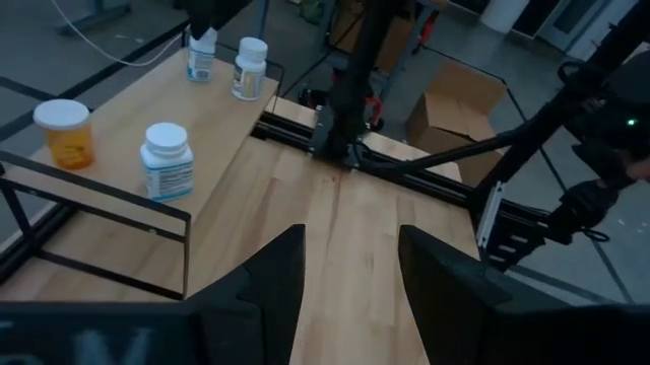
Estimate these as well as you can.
**How long is the white bottle @ x=166, y=152 please (centimetres)? No need to be exact.**
9 centimetres

**Compute the norm of the vector from the printed label @ x=170, y=178 to the orange medicine bottle @ x=62, y=115. Answer in centimetres. No need to be exact.**
12 centimetres

